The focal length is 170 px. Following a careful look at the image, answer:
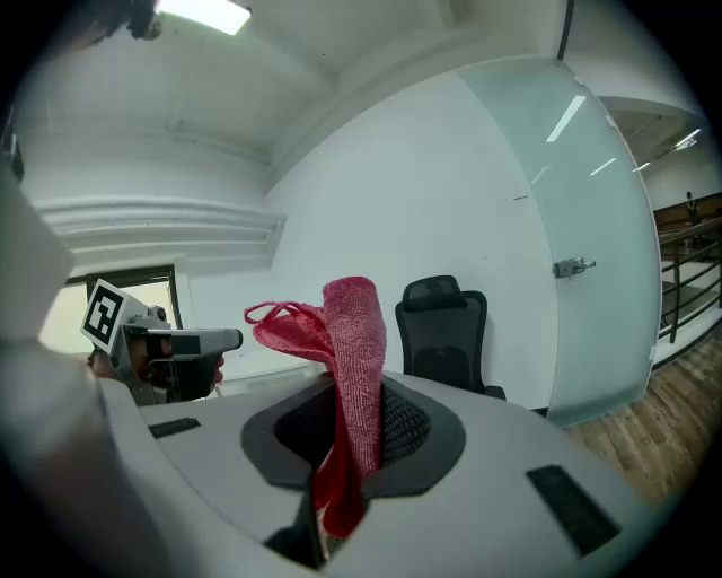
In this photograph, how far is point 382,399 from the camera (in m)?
0.08

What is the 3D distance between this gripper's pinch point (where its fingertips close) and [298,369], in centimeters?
100.2

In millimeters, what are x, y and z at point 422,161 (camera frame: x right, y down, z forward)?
(390, -793, 914)

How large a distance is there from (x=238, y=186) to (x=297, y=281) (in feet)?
4.78

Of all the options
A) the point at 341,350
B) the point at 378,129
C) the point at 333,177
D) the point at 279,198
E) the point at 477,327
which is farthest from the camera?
the point at 279,198

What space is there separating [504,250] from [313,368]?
50.79 inches

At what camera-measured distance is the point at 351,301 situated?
0.302ft

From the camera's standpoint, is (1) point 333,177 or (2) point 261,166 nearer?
(1) point 333,177

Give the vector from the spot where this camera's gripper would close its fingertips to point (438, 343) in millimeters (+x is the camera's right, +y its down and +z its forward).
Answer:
(428, 263, 755)

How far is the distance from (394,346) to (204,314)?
5.781ft

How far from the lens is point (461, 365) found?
2.471ft

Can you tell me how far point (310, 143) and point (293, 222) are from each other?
91.8 cm

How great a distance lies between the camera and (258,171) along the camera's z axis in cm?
187.4

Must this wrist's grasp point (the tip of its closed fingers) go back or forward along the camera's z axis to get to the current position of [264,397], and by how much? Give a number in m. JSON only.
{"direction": "back", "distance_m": 0.044}

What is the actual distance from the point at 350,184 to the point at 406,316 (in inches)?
41.74

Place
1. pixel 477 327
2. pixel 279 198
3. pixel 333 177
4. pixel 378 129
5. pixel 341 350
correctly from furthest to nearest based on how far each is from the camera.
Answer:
pixel 279 198 → pixel 333 177 → pixel 378 129 → pixel 477 327 → pixel 341 350

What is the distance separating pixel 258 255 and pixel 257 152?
1.60 m

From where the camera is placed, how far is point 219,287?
4.761ft

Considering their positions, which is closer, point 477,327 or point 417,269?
point 477,327

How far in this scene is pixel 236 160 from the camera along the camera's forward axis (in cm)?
163.8

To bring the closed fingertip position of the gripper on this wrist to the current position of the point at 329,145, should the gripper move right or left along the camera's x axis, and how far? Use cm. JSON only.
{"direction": "left", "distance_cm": 27.8}

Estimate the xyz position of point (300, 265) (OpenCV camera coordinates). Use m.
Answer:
(-0.590, -0.196, 1.595)

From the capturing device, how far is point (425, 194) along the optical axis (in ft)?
3.09

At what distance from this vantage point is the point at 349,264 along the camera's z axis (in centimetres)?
129.7

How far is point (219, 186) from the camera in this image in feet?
4.82

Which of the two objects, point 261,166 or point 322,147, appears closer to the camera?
point 322,147

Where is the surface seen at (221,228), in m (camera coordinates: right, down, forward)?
(-1.444, -0.594, 1.422)
